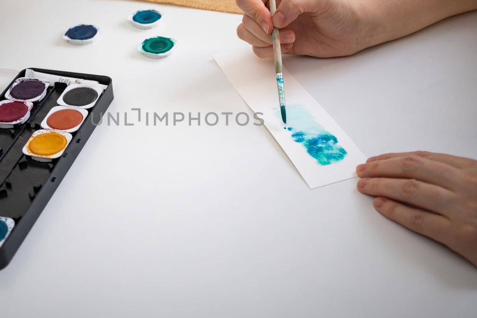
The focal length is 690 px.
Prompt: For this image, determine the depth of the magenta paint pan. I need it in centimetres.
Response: 42.6 cm.

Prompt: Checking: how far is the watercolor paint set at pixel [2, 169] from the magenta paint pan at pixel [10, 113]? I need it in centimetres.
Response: 4.2 cm.

